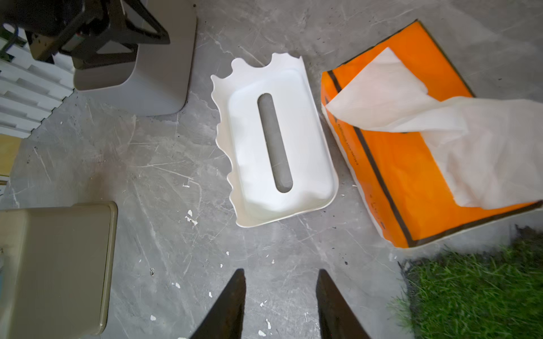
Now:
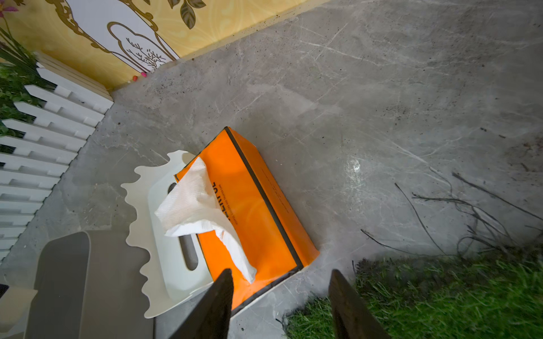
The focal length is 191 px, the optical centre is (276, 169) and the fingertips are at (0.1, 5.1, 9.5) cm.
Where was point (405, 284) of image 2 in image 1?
out of view
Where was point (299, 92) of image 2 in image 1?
[475, 15]
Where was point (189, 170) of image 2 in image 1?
[372, 62]
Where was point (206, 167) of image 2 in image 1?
[400, 61]
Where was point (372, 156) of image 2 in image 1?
out of view
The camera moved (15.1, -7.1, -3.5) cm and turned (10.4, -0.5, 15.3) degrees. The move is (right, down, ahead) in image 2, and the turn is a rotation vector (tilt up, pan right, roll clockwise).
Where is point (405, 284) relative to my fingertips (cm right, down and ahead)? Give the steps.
Same point in image 1: out of view, so can't triangulate
Estimated depth ≈ 17.5 cm
Right of the camera ≈ 11.8 cm
Down from the camera ≈ 9.8 cm
From the fingertips = (right, down, depth) - fingertips = (11.8, 9.8, 17.5) - (0.1, 5.1, 9.5) = (11.7, 4.7, 8.0) cm
Between the fingers? no
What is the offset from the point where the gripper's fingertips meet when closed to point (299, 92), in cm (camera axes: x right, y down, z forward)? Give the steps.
Same point in image 1: (475, 15)
Lens distortion: small
Corrected for the turn = (475, 15) rotated by (-10.4, 0.5, -15.3) degrees = (414, 25)
Disparity in x = 414 - 299 = 115 px
Pixels from centre = 414 - 276 = 138 px
Depth = (focal length × move right - pixels from centre × move ahead) / disparity = (191 × 15.1 - 138 × (-3.5)) / 115 = (2884.1 - (-483)) / 115 = 3367.1 / 115 = 29.3 cm
Right of the camera ≈ 3.5 cm
Down from the camera ≈ -11.1 cm
From the fingertips = (right, down, depth) - fingertips = (3.5, -11.1, 29.3) - (0.1, 5.1, 9.5) = (3.4, -16.2, 19.8) cm
Between the fingers? no
